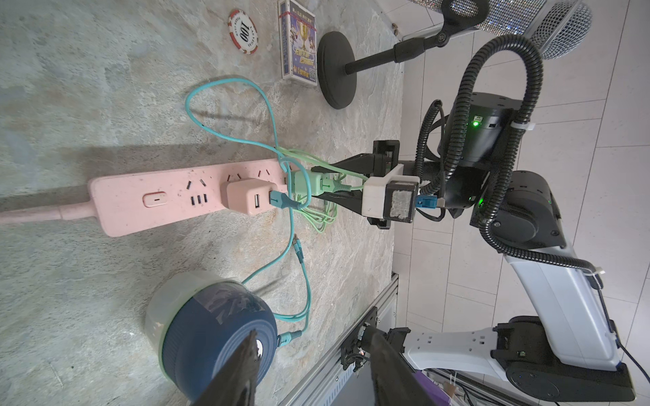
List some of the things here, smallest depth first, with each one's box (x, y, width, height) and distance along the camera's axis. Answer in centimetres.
1. dark blue round container: [162, 281, 115, 121], 16.5 cm
2. pink power strip: [0, 159, 287, 78], 17.6 cm
3. silver microphone: [411, 0, 181, 59], 23.8 cm
4. white poker chip: [228, 9, 30, 45], 26.3 cm
5. black microphone stand: [317, 0, 172, 109], 39.4 cm
6. green cable: [296, 196, 42, 37], 42.6 cm

